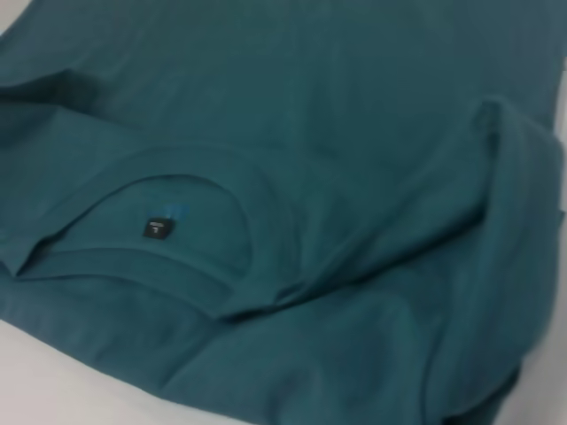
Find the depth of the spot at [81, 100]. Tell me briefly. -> Looks like 46.0 cm.
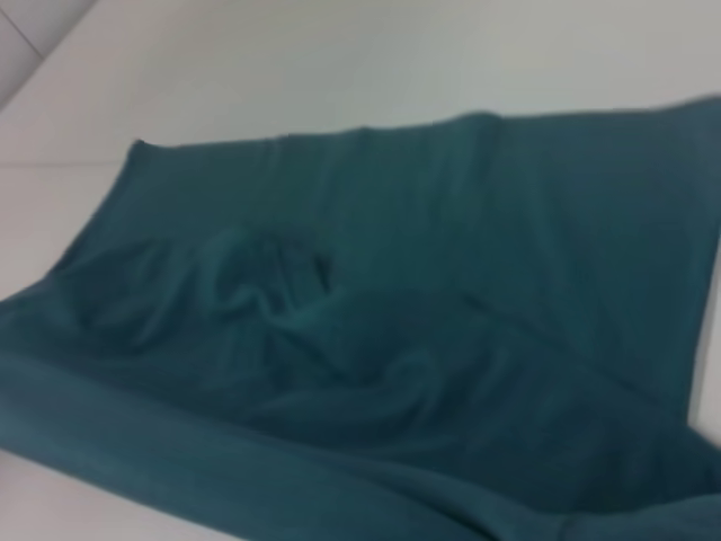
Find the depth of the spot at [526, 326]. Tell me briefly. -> Looks like 37.3 cm.
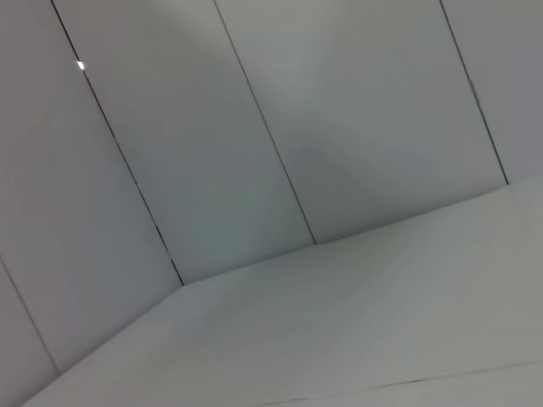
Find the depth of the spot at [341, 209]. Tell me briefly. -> Looks like 108.7 cm.
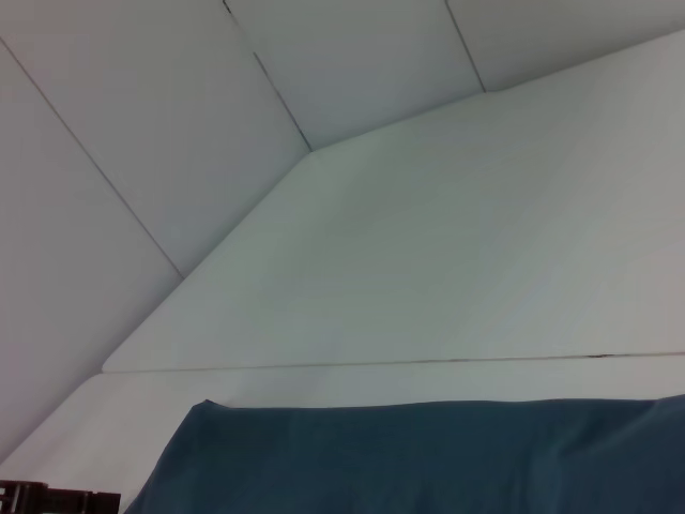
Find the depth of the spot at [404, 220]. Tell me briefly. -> Looks like 79.1 cm.
